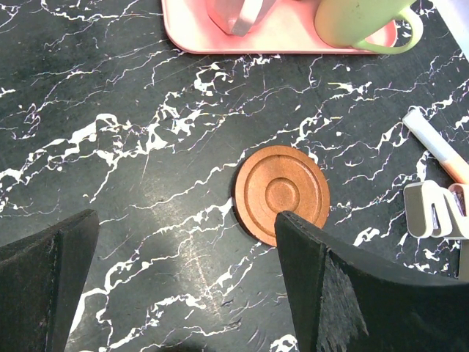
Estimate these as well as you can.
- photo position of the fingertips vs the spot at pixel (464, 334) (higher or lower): higher
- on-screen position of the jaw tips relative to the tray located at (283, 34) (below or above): below
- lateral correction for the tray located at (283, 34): right
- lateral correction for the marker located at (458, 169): right
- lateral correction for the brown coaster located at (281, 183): right
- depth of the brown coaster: 34.5 cm
